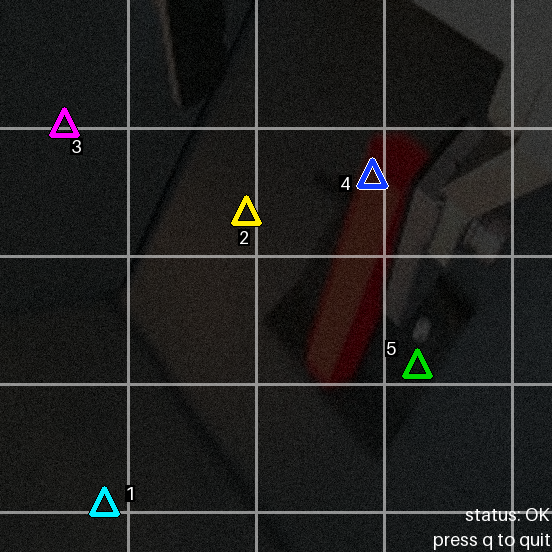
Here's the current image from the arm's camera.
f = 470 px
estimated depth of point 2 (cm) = 42.9
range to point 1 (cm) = 41.7
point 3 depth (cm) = 42.7
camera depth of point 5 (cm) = 35.6
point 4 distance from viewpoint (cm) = 25.2
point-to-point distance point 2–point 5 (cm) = 18.0
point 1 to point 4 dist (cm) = 32.6
